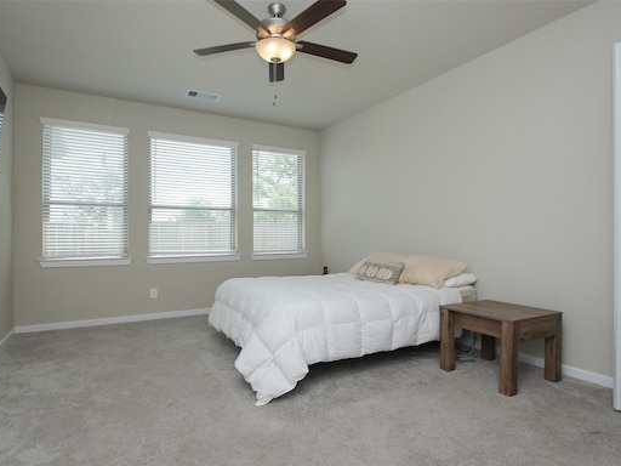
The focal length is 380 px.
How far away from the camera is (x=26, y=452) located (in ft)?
5.93

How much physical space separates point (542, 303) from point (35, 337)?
15.9ft

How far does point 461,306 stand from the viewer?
310cm

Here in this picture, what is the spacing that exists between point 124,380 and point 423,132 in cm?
375

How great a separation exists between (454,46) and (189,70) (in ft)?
8.31

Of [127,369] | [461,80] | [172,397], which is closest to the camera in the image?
[172,397]

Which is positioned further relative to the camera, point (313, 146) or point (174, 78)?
point (313, 146)

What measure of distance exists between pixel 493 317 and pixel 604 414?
784 mm

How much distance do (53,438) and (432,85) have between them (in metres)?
4.37

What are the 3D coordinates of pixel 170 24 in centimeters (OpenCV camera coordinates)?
(-112, -166, 294)

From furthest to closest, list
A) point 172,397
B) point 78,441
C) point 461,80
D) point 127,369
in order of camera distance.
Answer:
point 461,80, point 127,369, point 172,397, point 78,441

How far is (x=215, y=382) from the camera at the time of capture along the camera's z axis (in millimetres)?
2726

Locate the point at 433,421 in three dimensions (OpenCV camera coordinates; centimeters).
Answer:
(71, 109, 221)

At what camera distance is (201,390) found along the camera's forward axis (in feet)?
8.51

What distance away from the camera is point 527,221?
325 cm

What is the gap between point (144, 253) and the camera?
4654 millimetres

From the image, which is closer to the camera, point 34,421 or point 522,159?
point 34,421

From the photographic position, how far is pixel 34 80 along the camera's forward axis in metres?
3.92

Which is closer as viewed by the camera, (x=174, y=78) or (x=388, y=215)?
(x=174, y=78)

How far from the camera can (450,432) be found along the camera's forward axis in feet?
6.87

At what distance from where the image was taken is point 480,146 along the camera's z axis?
363cm

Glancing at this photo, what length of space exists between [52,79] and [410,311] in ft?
14.2

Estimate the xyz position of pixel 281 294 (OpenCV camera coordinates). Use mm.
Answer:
(-234, 490, 2992)
